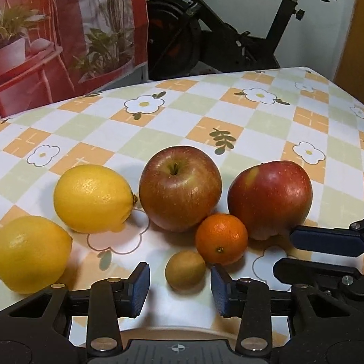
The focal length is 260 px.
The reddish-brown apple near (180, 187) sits 17.0 centimetres from the camera.
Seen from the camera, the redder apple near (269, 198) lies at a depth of 16.9 centimetres.
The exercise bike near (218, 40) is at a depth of 99.3 centimetres.
